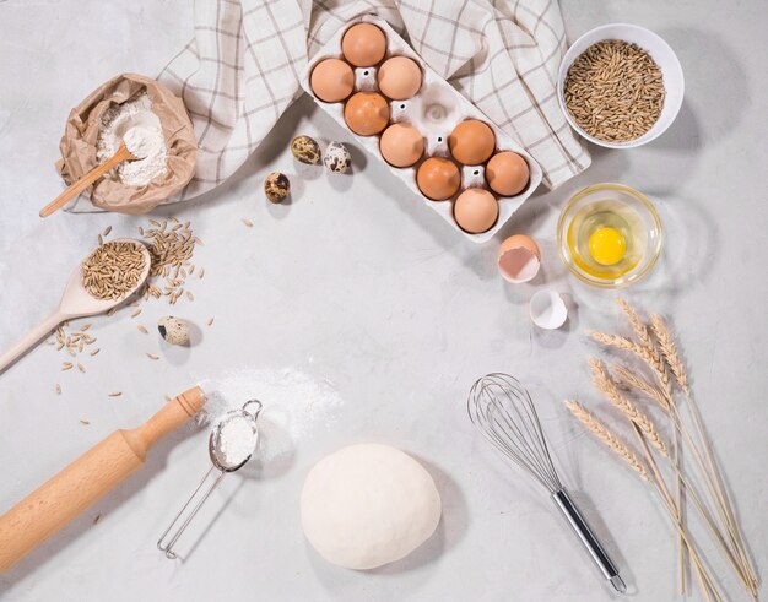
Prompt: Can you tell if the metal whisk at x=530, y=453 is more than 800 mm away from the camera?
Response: Yes

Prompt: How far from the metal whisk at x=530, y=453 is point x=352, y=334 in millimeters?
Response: About 222 mm

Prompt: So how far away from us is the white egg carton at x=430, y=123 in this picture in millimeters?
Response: About 1062 mm

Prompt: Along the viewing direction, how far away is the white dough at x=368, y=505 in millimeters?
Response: About 1022 mm

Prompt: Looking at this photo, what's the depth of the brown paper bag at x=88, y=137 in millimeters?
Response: About 1053 mm

